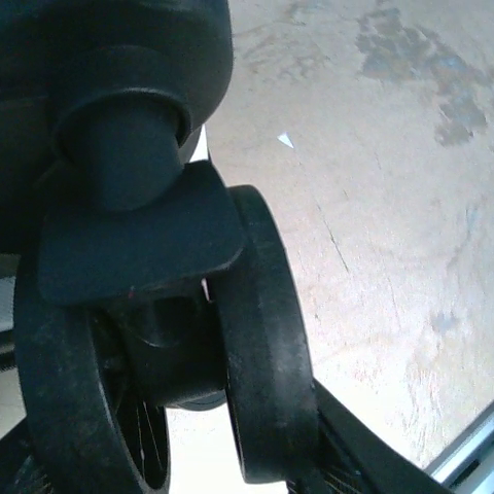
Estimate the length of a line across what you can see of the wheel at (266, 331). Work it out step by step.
Real span ≈ 1.3 cm
Opposite edges: (223, 339), (304, 325)
Span in pixels = √((304 - 223)² + (339 - 325)²) = 82 px
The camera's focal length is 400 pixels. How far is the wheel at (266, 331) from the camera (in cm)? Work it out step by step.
Distance = focal length · real span / span in pixels = 400 · 1.3 / 82 = 6.3 cm
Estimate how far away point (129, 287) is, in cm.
6.2
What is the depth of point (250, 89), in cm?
31.8
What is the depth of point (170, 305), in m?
0.070
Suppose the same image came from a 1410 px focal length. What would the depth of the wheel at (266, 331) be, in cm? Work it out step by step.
Distance = focal length · real span / span in pixels = 1410 · 1.3 / 82 = 22.4 cm
